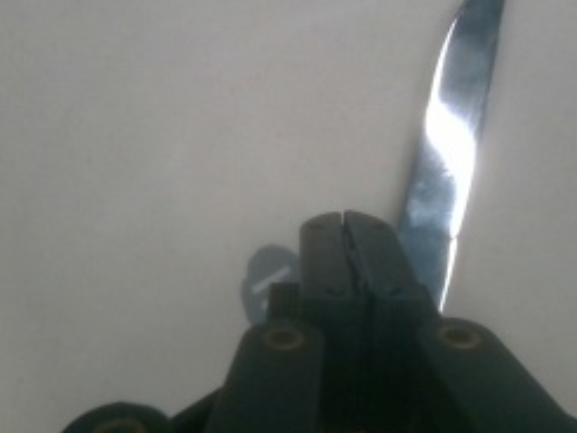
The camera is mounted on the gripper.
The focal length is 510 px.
Depth of pixel <370, 412> from the viewer? 7.6 cm
How far from the camera would you say the shiny blade near <451, 149> is? 13.1 cm
How far away from the viewer does pixel <290, 50> sit? 13.9 cm
Please tell me the depth of pixel <547, 135> as seen from the camera. 13.1 cm
What's the 3D distance pixel <547, 135> to pixel <34, 52>? 14.0 cm
Camera-to-pixel <34, 52> range? 14.2 cm
